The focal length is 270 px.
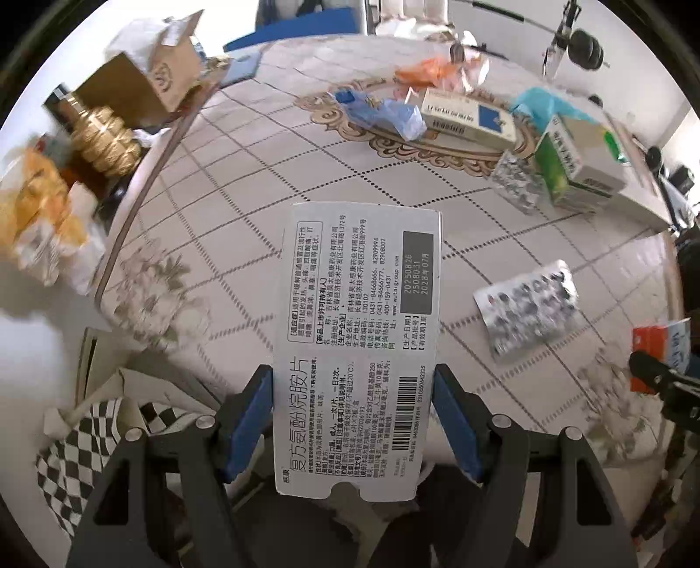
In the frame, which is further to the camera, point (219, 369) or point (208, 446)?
point (219, 369)

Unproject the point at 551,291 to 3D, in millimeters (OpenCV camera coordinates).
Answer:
(189, -5, 201)

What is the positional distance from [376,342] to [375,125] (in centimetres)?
28.0

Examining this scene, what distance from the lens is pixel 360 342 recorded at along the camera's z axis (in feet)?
0.348

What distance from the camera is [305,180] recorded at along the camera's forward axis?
25.8cm

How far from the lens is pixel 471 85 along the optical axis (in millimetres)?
294

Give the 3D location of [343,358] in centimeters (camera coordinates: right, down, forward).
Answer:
(-0.3, 2.5, 10.6)

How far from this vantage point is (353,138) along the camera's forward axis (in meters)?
0.271

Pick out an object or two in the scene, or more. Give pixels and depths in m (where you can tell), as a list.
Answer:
- checkered cloth [88, 441]
- blue-and-white box [468, 117]: 0.265 m
- blue wrapper [385, 114]: 0.255 m
- flat white medicine card [357, 323]: 0.106 m

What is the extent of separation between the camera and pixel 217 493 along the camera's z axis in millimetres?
44

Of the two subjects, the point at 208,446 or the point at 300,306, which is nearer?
the point at 208,446

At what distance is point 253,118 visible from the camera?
30.7cm

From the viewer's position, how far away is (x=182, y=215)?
269 millimetres

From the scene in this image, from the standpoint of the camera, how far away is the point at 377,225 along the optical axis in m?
0.110

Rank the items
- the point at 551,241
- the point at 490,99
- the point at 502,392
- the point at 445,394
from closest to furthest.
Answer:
the point at 445,394 → the point at 502,392 → the point at 551,241 → the point at 490,99

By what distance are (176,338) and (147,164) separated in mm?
288

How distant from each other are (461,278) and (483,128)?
21.5cm

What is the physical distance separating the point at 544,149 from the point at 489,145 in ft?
0.292
